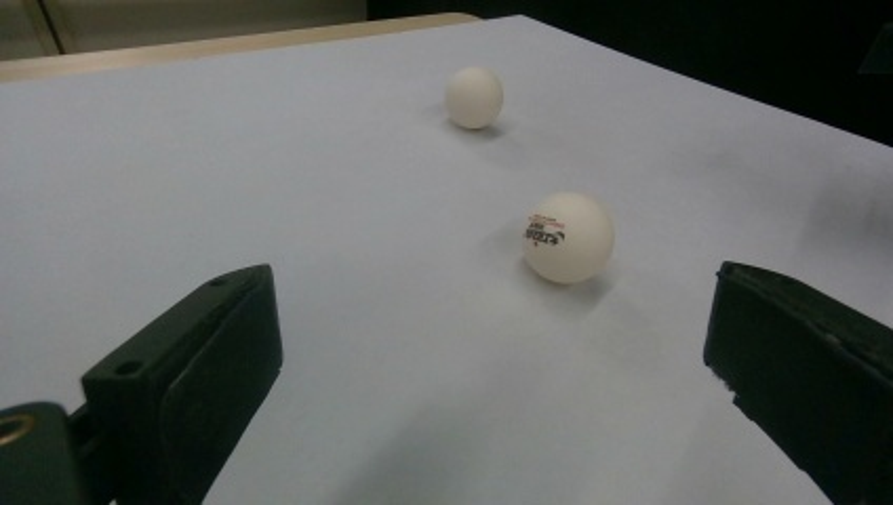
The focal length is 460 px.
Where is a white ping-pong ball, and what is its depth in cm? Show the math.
Pixel: (569, 236)
Opposite edges: (569, 194), (569, 283)
Span in the image = 283 - 194 = 89 px
Real span ≈ 3.7 cm
Distance from the camera = focal length × real span / span in the image = 460 × 3.7 / 89 = 19.1 cm
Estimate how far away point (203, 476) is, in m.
0.06
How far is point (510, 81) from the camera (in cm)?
39.8
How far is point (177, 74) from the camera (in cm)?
31.7
